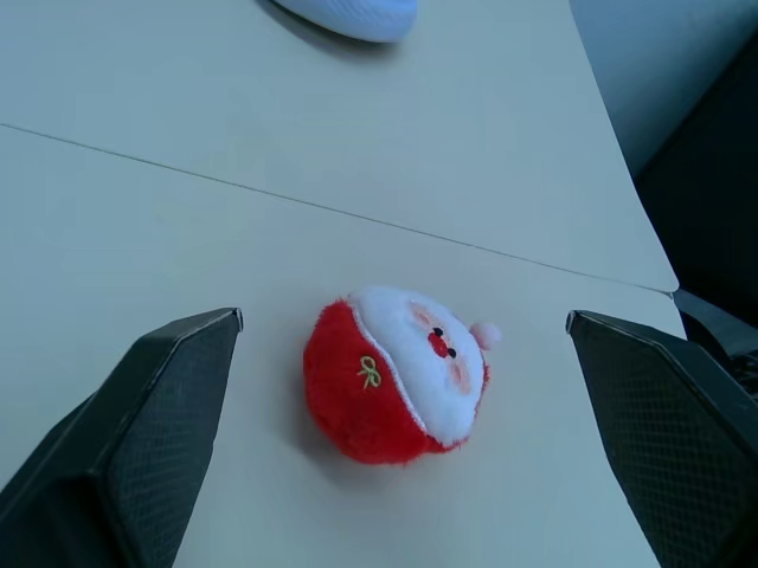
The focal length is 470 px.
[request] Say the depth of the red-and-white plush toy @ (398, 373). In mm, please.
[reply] 155 mm
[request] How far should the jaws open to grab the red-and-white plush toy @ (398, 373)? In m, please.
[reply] 0.065 m
